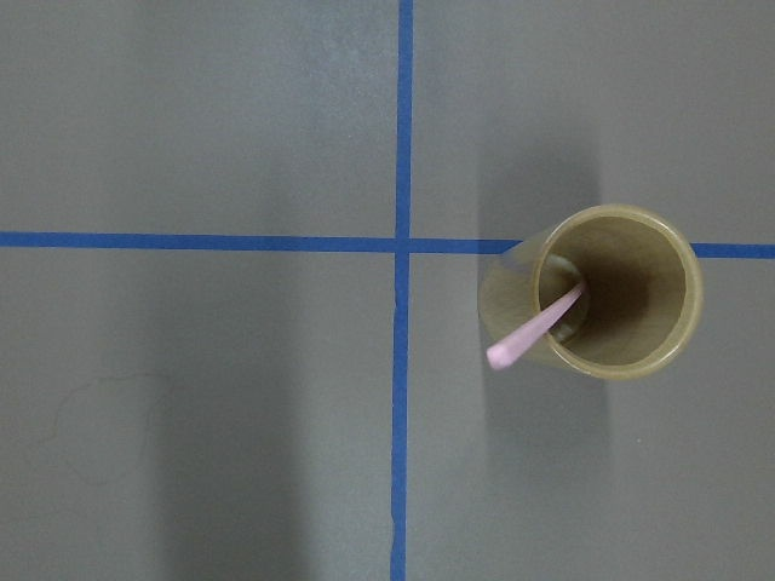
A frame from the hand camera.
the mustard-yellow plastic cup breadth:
7.9 centimetres
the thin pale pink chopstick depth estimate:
22.6 centimetres
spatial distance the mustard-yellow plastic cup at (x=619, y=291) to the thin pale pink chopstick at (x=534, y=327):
14.2 centimetres
